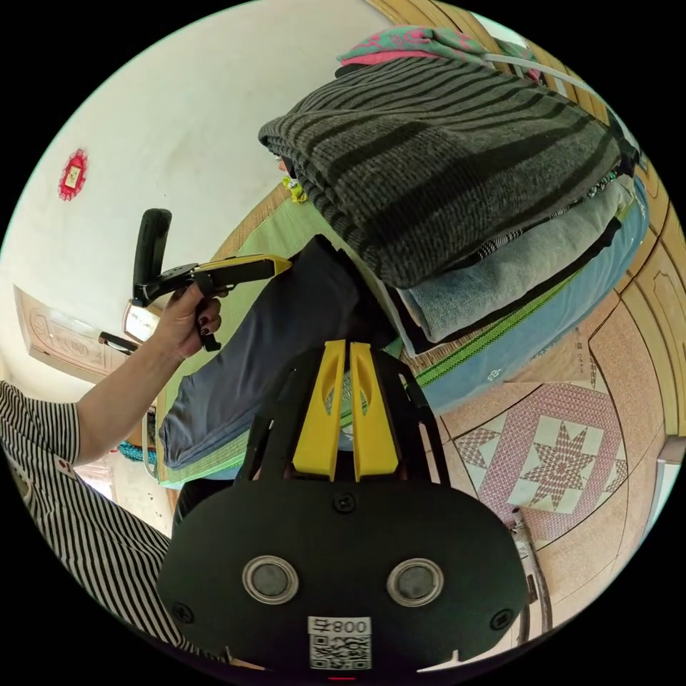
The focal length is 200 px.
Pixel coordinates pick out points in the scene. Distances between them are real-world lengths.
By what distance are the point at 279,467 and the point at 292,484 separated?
0.036 ft

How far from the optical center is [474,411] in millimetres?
770

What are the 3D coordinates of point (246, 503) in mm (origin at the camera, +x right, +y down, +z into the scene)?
(-28, 43, 42)

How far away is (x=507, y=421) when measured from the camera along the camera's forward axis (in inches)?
25.97

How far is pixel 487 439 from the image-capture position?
2.275 feet

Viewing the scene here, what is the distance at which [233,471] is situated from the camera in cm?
39.0

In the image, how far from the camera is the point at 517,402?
2.144 feet

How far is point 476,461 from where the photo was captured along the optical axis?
69.1 centimetres

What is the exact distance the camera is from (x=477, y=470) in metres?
0.68

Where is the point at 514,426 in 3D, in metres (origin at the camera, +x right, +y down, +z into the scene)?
(0.718, 0.328, 0.632)

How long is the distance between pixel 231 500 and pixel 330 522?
0.095 feet

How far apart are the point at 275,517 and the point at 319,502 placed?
13 millimetres

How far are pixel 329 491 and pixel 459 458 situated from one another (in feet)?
3.23

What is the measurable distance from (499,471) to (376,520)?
39.03 inches

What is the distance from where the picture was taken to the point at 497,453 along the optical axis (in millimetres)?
645

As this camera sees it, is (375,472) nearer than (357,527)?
No

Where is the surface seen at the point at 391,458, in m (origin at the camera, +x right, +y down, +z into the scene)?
(0.016, 0.037, 0.062)

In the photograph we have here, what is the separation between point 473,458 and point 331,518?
0.98m

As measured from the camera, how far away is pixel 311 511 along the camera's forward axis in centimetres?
4.2
